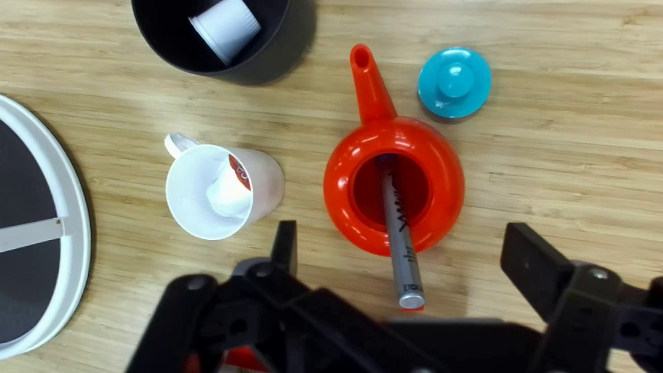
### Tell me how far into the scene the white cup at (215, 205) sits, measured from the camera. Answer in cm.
About 32.5 cm.

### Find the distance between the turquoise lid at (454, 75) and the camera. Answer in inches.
The camera is 11.7 in from the turquoise lid at (454, 75).

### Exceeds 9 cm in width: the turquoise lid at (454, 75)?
No

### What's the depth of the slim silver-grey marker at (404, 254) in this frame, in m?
0.219 m from the camera.

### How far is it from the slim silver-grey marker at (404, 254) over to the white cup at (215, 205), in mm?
Straight line: 178 mm.

